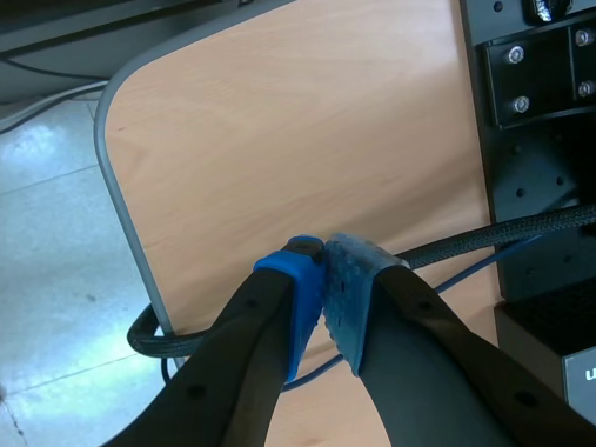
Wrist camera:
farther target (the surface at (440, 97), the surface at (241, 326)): The surface at (440, 97)
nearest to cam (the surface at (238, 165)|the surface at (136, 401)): The surface at (238, 165)
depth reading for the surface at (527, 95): 294 millimeters
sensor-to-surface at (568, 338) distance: 293 millimeters
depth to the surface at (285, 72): 287 millimeters
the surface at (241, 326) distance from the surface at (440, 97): 264 millimeters
